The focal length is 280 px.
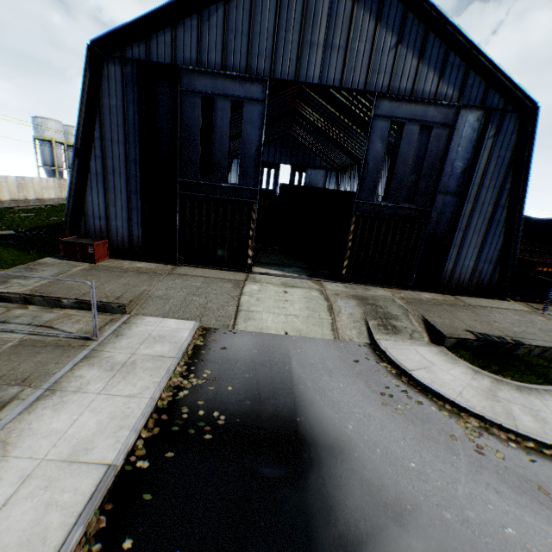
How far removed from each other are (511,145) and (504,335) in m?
10.8

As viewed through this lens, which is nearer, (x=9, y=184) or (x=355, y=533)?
(x=355, y=533)

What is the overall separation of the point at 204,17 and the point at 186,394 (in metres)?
17.1

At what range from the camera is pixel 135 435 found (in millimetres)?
6312

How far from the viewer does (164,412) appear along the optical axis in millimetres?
7191

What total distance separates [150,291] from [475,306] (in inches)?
704

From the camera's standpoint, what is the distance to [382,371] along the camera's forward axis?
33.0 ft

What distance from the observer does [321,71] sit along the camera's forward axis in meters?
14.3

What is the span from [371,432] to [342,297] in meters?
8.22

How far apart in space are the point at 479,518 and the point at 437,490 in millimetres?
776

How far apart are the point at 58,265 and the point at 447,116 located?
22.3 m

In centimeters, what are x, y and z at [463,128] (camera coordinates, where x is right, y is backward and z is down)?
(1029, -1513, -806)

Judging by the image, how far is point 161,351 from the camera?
9.36 m

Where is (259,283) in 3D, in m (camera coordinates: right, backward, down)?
(-0.95, -15.66, 0.42)

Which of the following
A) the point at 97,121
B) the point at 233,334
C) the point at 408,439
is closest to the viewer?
the point at 408,439

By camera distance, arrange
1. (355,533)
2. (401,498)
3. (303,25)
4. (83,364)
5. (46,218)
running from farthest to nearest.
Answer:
1. (46,218)
2. (303,25)
3. (83,364)
4. (401,498)
5. (355,533)

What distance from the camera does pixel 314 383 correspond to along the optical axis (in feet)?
29.5

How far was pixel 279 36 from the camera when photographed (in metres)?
13.9

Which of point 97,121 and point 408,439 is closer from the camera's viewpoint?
point 408,439

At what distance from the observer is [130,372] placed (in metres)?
8.21

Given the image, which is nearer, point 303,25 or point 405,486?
point 405,486

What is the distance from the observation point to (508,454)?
282 inches

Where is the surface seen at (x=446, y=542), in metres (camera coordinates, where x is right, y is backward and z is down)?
(3.15, -5.11, 4.94)
